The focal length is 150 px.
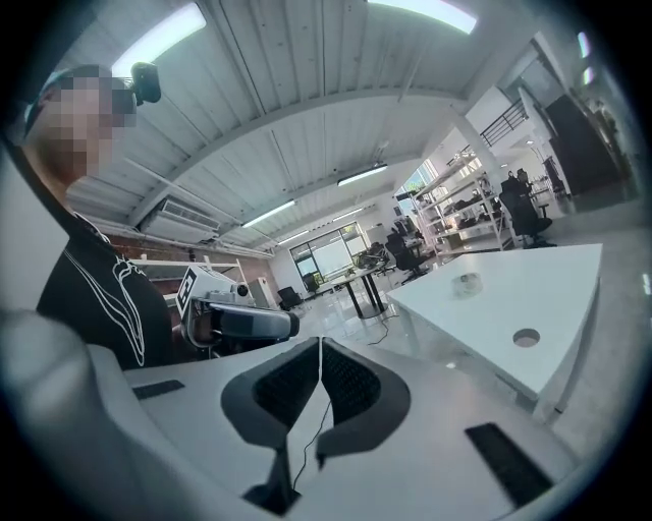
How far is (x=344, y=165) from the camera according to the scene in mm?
2919

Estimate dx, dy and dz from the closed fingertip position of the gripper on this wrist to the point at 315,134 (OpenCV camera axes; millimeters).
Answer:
(-114, -1919, 1749)

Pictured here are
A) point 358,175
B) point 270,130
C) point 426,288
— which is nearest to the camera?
point 426,288

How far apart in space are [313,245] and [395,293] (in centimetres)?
424.4

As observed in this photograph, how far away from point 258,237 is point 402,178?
16.357 feet

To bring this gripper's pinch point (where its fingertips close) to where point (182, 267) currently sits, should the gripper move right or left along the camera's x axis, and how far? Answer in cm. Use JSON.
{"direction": "left", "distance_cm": 193.1}

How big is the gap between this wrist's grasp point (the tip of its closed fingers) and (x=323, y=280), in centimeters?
484.5

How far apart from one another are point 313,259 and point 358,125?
3779 millimetres

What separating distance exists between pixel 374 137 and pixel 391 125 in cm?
38.8

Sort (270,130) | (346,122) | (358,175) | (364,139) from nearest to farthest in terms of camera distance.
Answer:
(270,130) < (346,122) < (364,139) < (358,175)

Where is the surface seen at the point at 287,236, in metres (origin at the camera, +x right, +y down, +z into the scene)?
(-1.148, -0.844, 4.811)

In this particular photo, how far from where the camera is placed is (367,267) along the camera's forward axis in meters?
2.36

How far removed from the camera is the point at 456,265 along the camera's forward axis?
2.329 ft

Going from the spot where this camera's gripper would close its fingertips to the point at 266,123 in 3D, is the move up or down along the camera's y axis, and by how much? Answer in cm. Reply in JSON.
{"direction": "up", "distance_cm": 154.4}

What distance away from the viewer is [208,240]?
9.482 feet

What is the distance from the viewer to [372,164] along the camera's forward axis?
3208 millimetres

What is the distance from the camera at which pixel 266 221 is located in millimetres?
3829

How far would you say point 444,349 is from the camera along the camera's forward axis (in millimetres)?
1008

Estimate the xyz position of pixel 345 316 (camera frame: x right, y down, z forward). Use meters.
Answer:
(0.450, 1.099, 3.006)

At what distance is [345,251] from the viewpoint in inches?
194.16

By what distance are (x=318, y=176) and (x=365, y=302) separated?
2871 mm

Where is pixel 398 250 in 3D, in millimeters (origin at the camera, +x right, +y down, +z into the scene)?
(1637, -263, 3149)

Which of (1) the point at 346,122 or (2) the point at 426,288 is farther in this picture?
(1) the point at 346,122

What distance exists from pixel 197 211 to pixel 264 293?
252.2 cm

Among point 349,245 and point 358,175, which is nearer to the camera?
point 358,175

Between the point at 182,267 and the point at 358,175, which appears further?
the point at 358,175

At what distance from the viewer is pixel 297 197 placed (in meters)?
3.17
